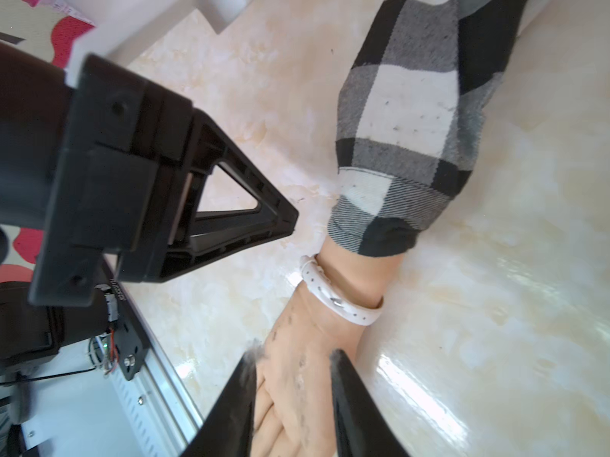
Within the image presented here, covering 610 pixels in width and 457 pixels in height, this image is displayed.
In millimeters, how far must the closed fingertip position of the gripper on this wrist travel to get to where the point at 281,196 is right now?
78

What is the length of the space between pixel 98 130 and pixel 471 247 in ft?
0.609

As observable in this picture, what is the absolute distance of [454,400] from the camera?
6.45 inches

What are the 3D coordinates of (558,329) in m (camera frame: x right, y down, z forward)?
(0.130, 0.049, 0.143)

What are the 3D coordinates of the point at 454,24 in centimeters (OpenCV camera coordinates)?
(6.7, -8.6, 11.9)

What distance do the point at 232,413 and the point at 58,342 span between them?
36.1 centimetres

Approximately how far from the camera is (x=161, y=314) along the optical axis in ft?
0.988

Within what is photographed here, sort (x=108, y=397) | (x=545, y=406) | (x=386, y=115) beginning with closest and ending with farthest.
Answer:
(x=386, y=115)
(x=545, y=406)
(x=108, y=397)

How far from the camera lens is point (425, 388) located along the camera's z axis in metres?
0.171

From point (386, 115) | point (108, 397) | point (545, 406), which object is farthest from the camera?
point (108, 397)

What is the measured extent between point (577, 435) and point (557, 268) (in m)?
0.078

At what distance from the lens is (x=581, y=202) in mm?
139

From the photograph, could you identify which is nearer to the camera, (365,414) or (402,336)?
(365,414)

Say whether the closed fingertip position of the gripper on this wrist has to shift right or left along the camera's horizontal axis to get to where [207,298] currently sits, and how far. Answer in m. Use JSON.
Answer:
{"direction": "left", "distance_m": 0.097}

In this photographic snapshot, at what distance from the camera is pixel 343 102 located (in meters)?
0.140

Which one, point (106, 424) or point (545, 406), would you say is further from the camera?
point (106, 424)

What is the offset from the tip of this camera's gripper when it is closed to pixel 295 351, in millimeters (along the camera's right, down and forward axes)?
(0, 24, 69)

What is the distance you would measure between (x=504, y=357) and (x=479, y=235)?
6.5 centimetres

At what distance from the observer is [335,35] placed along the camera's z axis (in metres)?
0.199

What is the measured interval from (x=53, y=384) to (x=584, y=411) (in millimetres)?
720

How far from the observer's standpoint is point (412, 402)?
17.4cm

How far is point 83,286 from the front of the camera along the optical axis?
0.084m

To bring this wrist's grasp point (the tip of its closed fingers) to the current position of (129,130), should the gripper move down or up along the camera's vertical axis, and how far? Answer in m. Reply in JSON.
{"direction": "up", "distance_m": 0.078}

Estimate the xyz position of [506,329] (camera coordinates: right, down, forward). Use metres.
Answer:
(0.112, 0.052, 0.152)

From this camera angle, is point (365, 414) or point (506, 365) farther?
point (506, 365)

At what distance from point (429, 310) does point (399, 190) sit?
88 millimetres

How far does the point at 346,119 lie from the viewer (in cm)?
13.7
